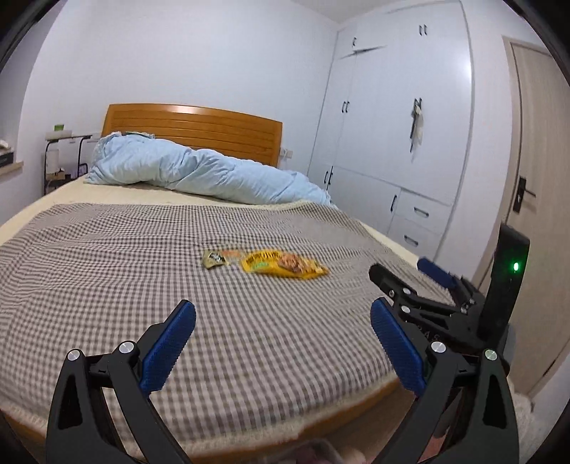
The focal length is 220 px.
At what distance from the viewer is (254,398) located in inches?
8.28

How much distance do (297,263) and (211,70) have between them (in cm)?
208.9

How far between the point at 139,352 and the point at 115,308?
0.968 ft

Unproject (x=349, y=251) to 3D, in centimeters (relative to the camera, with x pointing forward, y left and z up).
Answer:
(71.1, -22.9, -3.8)

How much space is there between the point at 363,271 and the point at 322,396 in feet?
1.420

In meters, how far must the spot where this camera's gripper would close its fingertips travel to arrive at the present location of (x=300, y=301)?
0.311

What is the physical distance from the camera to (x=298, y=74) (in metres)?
1.890

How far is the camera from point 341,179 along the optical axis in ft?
6.360

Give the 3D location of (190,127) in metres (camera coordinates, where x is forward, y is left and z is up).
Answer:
(1.683, 0.821, 1.017)

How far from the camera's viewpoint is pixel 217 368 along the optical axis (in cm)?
23.7

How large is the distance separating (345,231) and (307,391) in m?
0.761

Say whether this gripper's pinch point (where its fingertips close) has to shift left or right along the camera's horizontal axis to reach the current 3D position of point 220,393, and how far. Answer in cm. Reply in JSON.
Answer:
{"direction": "left", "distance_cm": 7.2}

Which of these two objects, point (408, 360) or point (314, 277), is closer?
point (408, 360)

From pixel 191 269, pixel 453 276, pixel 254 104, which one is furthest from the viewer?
pixel 254 104

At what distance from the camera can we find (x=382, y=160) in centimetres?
148.5

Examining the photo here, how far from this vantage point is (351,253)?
70.3cm

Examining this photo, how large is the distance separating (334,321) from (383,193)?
140.4cm

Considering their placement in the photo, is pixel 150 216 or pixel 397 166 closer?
pixel 150 216

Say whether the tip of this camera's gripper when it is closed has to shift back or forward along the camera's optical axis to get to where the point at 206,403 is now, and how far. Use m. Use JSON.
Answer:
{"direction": "forward", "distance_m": 0.058}

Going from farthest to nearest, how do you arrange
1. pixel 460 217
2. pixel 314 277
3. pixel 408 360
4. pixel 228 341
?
pixel 460 217 > pixel 314 277 > pixel 228 341 > pixel 408 360

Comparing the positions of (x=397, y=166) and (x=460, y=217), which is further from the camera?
(x=397, y=166)

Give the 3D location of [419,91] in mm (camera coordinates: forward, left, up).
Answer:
(1069, -994, 1065)

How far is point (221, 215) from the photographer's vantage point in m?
0.789

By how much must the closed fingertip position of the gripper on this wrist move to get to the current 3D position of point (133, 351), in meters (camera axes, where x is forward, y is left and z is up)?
(-0.068, 0.057, -0.008)

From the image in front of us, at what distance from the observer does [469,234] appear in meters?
0.908

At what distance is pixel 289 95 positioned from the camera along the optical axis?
1.965 meters

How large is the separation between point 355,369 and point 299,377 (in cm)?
9.5
